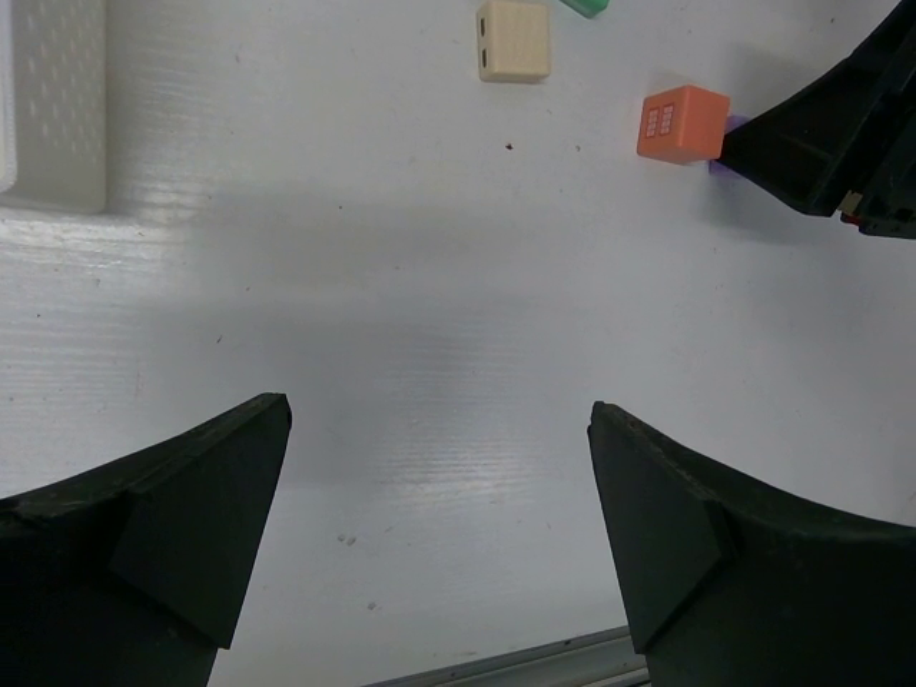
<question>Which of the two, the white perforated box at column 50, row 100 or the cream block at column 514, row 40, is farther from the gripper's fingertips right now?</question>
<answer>the cream block</answer>
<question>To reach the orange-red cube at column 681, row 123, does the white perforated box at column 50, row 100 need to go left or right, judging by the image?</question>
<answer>right</answer>
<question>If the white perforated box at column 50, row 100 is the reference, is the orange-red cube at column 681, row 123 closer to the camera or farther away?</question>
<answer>farther</answer>
